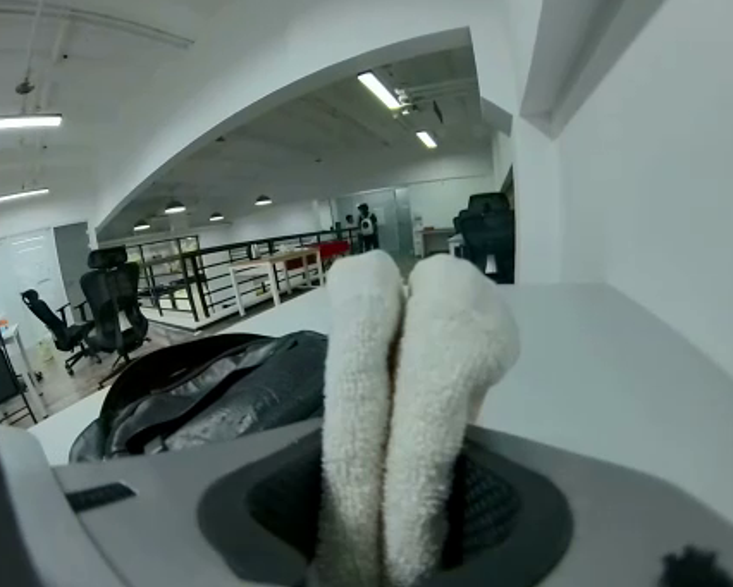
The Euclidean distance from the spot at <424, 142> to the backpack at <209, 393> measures 570.0 cm.
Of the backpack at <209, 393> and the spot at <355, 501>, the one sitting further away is the backpack at <209, 393>.
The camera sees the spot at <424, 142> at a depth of 476.0 cm.
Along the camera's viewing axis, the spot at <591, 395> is 22.2 cm out.
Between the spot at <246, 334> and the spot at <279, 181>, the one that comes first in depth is the spot at <246, 334>.
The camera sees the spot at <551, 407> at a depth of 22.6 cm.
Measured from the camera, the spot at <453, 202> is 505.2 cm away.
